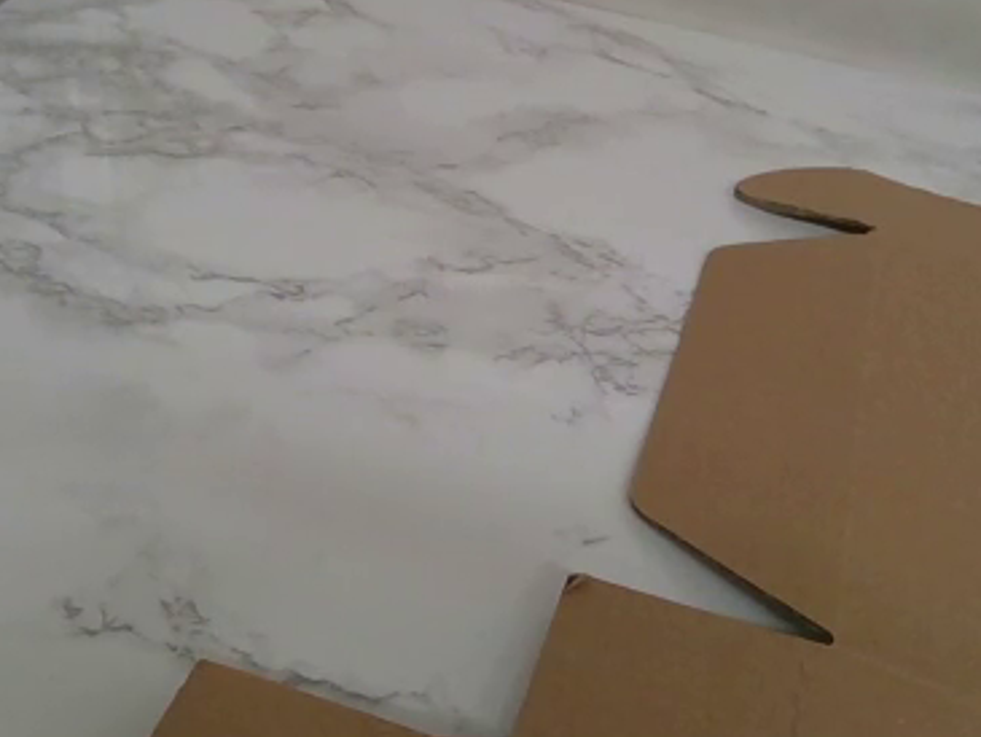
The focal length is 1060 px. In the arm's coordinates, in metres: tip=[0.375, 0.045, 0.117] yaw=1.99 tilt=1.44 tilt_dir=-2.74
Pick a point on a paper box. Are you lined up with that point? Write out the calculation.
Paper box: at (950, 423)
Going straight down, the gripper lands: below the image
Gap right in the image ~ 0.143 m
Gap up in the image ~ 0.141 m
Image right, in the arm's axes = (cos(yaw), sin(yaw)) = (cos(1.99), sin(1.99)) = (-0.407, 0.913)
Image up, in the arm's axes = (-sin(yaw), cos(yaw)) = (-0.913, -0.407)
Move = gap right * image right + gap up * image up = 0.143 * (-0.407, 0.913) + 0.141 * (-0.913, -0.407) = (-0.187, 0.073) m
New position = tip + move = (0.375, 0.045) + (-0.187, 0.073) = (0.188, 0.118) m
Distance to move = sqrt((-0.187)**2 + 0.073**2) = 0.201 m
Lined up (within 0.02 m)? 0.201 >= 0.02, so no
